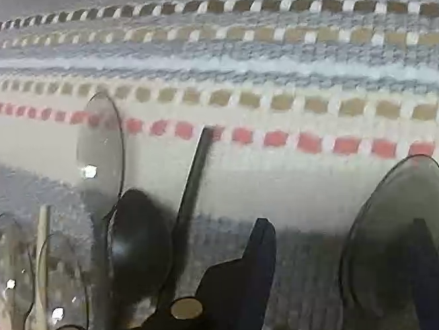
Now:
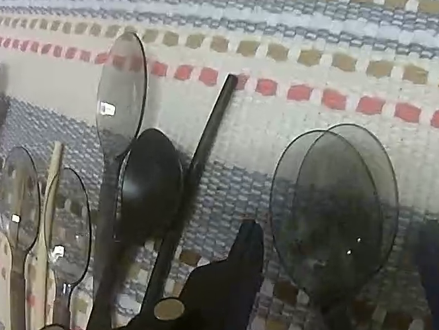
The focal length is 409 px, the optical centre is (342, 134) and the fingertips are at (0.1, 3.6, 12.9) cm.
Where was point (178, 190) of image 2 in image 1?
[167, 246]
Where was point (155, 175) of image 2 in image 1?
[142, 233]
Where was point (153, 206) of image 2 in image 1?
[145, 263]
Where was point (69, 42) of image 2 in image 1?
[42, 103]
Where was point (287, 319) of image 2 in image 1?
out of view
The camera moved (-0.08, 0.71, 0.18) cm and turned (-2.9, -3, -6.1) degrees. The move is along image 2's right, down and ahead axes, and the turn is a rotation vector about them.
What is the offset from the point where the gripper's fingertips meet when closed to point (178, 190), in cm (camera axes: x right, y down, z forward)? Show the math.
In image 1: (167, 246)
Lens distortion: too large to triangulate
Depth ≈ 13.0 cm
Right of the camera ≈ -5.6 cm
Down from the camera ≈ 1.9 cm
Offset = (right, down, depth) - fingertips = (-5.6, 1.9, 13.0) - (0.1, 3.6, 12.9) = (-5.7, -1.7, 0.1) cm
Between the fingers? no
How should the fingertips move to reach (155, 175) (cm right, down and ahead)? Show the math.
In image 1: (142, 233)
Lens distortion: too large to triangulate
Depth ≈ 13.1 cm
Right of the camera ≈ -6.5 cm
Down from the camera ≈ 1.4 cm
Offset = (right, down, depth) - fingertips = (-6.5, 1.4, 13.1) - (0.1, 3.6, 12.9) = (-6.6, -2.2, 0.2) cm
Between the fingers? no
